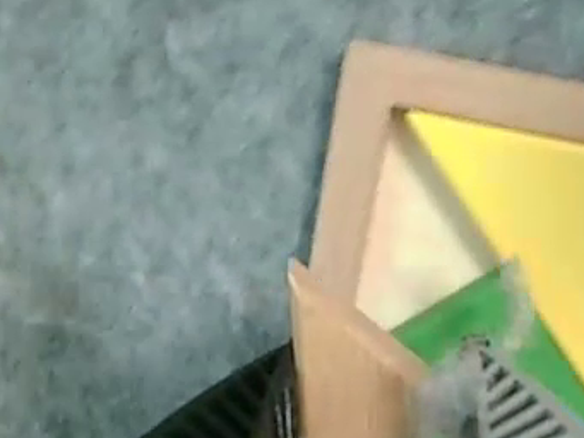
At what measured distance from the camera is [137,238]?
0.173 metres

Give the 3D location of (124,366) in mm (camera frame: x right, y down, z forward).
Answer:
(-39, 35, 184)

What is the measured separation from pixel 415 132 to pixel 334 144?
1.6 centimetres

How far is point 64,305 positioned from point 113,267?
0.017 metres

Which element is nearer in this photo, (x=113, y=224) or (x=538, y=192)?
(x=538, y=192)

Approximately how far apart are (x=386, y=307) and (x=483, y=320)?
22mm

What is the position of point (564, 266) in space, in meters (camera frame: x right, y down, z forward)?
(0.051, 0.009, 0.143)

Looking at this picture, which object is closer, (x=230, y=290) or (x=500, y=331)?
(x=500, y=331)

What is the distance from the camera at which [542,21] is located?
0.140 metres

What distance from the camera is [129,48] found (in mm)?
161

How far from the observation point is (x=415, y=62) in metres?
0.141

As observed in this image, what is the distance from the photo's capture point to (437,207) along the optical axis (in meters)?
0.153

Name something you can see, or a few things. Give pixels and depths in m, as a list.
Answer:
- pale wooden triangle (341, 375): 0.118 m
- square wooden tray (555, 112): 0.137 m

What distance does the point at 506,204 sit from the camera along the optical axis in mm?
142

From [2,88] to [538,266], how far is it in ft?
0.383

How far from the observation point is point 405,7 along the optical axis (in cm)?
14.6

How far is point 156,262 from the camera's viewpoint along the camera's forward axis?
174 millimetres

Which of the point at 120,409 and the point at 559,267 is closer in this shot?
the point at 559,267
